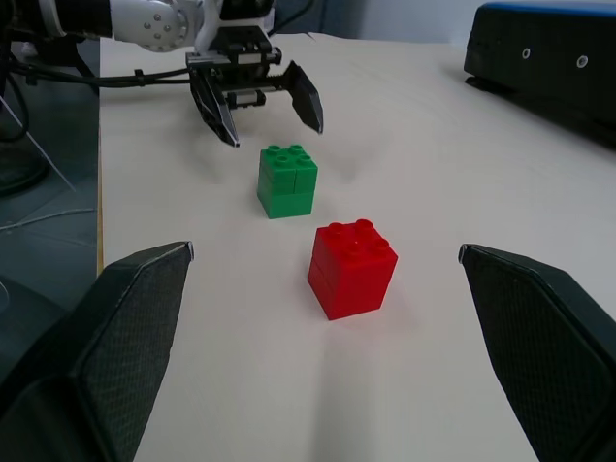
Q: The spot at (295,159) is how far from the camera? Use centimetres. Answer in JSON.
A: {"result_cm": 25.4}
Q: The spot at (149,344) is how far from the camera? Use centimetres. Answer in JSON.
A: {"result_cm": 7.3}
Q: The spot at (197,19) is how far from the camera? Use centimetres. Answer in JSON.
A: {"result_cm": 32.9}
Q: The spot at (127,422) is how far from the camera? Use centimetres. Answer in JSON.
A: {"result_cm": 6.3}
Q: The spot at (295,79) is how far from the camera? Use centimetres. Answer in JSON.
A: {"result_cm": 31.7}
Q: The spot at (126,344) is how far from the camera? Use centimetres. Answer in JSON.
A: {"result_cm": 6.4}
